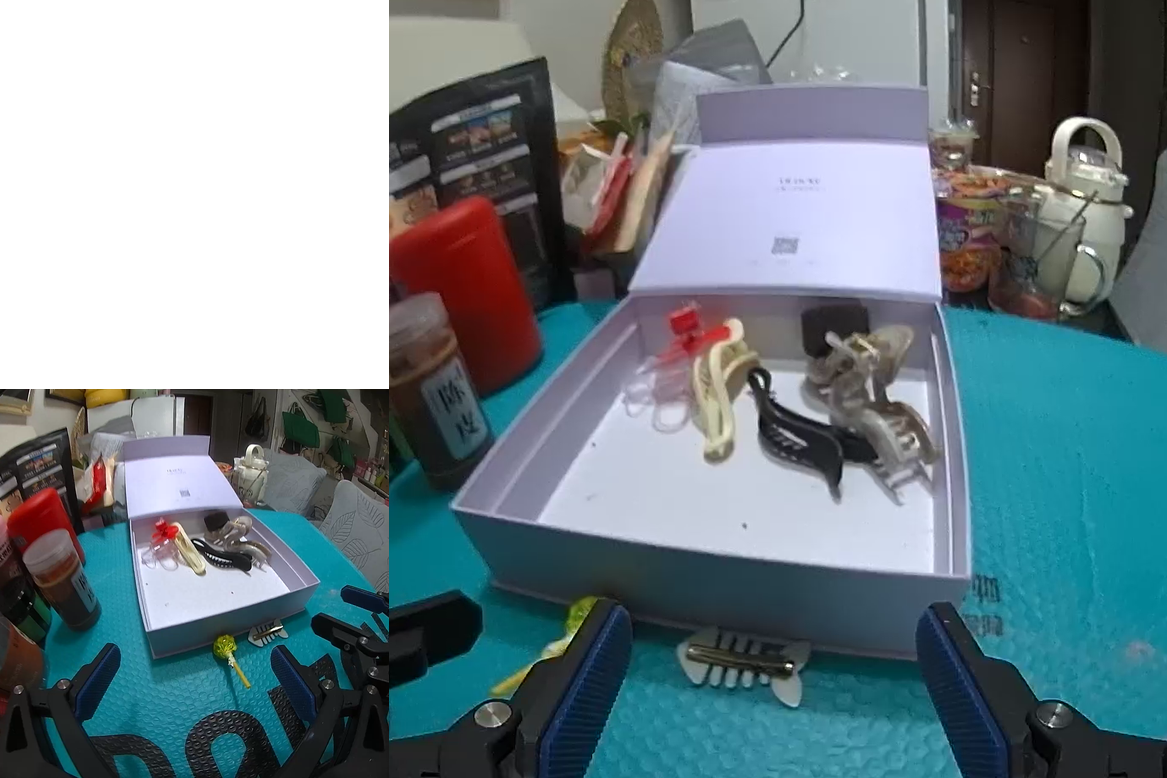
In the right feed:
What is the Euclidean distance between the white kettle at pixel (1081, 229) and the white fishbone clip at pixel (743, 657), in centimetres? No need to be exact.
42 cm
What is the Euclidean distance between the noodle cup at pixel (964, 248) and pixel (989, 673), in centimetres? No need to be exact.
46 cm
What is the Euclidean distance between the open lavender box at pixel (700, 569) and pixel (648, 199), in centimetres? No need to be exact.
38 cm
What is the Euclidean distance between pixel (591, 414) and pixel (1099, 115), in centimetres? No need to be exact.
381 cm
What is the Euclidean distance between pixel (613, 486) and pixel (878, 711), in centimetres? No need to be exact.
19 cm
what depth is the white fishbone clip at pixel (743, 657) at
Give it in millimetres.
189 mm
